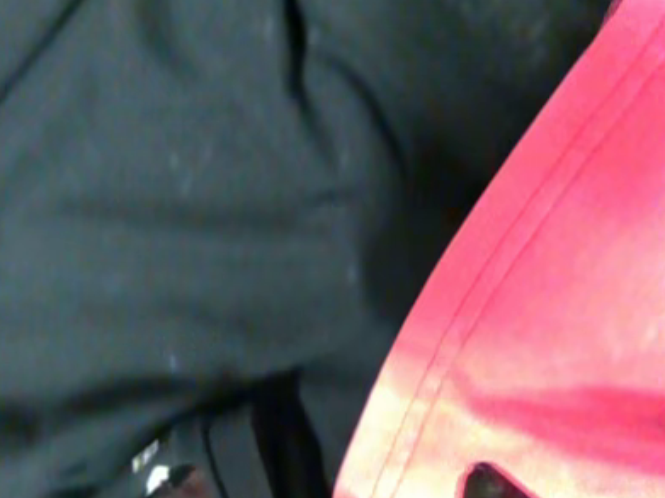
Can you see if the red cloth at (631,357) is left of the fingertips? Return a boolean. false
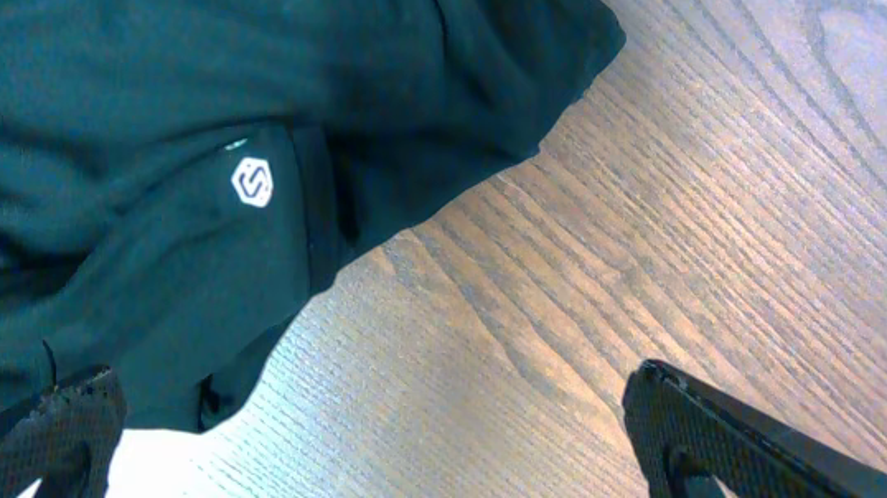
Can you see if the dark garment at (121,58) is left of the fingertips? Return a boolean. true
